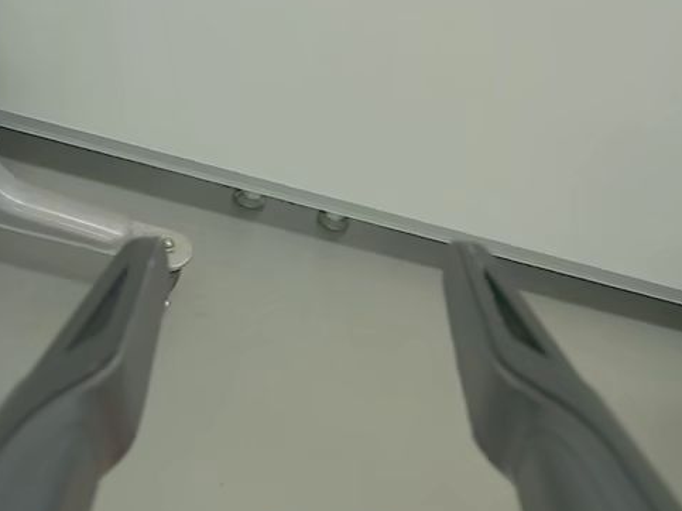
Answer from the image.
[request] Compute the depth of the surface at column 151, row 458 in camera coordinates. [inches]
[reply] approx. 21.8 inches
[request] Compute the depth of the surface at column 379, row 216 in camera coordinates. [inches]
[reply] approx. 29.0 inches
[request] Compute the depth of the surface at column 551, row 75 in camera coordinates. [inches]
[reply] approx. 24.2 inches
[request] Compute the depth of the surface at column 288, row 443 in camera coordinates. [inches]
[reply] approx. 23.8 inches
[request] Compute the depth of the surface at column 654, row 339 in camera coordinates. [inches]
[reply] approx. 33.7 inches
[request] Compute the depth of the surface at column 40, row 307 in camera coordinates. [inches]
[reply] approx. 24.1 inches
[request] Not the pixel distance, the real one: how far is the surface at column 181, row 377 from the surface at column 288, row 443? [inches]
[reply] approx. 4.4 inches
